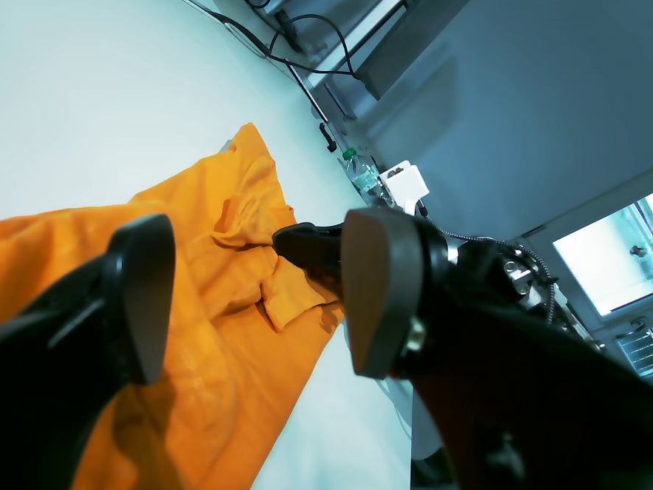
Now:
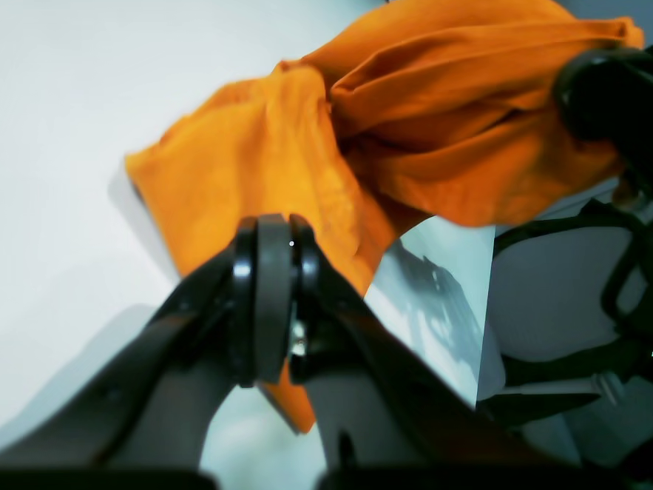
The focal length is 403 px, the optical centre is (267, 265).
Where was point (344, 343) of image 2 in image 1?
on the gripper
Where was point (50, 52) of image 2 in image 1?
out of view
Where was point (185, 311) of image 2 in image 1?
on the gripper
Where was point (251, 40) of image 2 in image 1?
[148, 140]
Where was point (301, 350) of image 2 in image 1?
on the gripper
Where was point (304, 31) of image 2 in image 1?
[212, 124]
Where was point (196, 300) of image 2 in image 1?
on the gripper
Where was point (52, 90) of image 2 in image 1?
out of view
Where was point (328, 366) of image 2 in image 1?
on the gripper
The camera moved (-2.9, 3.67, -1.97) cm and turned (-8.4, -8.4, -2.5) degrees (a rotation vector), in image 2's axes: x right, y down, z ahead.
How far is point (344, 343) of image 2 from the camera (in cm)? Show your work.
In image 1: it moves with the camera, so can't triangulate
Estimated depth ≈ 7.7 cm
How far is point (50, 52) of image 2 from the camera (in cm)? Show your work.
In image 1: out of view, so can't triangulate
Estimated depth ≈ 17.8 cm
